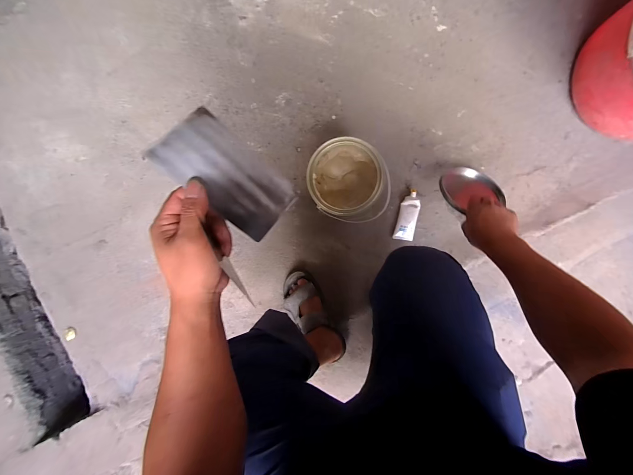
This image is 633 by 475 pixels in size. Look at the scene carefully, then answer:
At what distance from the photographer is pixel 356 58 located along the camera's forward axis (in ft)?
2.251

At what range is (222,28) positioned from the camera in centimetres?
71.6

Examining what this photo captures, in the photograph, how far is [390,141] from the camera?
0.699 m

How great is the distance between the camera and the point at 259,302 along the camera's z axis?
79.3cm

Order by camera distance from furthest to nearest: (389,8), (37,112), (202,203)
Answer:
(37,112), (389,8), (202,203)

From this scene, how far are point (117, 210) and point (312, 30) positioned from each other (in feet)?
2.505

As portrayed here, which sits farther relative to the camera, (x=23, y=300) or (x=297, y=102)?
(x=23, y=300)

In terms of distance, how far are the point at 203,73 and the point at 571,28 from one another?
0.920 metres

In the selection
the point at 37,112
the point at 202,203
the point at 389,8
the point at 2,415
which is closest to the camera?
the point at 202,203

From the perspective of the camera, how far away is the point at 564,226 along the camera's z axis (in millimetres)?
671

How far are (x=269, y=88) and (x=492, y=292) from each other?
0.791 meters

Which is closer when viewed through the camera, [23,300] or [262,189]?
[262,189]

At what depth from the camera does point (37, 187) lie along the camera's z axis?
33.95 inches

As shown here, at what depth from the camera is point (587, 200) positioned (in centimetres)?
66.2

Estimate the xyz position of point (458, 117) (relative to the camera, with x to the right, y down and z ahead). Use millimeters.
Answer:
(354, -300, 679)

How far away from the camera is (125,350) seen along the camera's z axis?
884 mm

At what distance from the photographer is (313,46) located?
69.2 cm

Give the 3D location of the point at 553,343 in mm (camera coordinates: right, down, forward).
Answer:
(310, 138, 357)

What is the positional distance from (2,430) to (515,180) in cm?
188.9

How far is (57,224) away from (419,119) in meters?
1.128

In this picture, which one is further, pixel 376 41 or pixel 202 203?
pixel 376 41

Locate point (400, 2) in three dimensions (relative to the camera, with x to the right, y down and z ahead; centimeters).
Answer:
(20.5, -57.2, 66.2)

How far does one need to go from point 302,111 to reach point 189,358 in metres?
0.637
